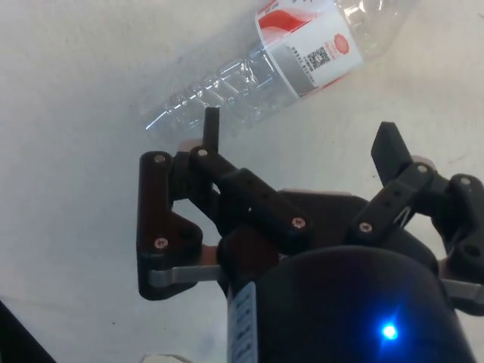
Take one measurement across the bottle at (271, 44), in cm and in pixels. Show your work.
Physical span ≈ 6.1 cm
Edges: (256, 14), (298, 98)
Span in pixels = √((298 − 256)² + (98 − 14)²) = 94 px
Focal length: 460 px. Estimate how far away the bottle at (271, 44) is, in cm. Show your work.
Distance from the camera = focal length × physical span ÷ span in pixels = 460 × 6.1 ÷ 94 = 29.9 cm
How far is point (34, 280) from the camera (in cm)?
54.3
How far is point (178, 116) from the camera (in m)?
0.392
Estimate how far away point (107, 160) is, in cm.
42.4
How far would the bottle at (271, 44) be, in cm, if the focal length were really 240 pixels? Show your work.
Distance from the camera = focal length × physical span ÷ span in pixels = 240 × 6.1 ÷ 94 = 15.6 cm
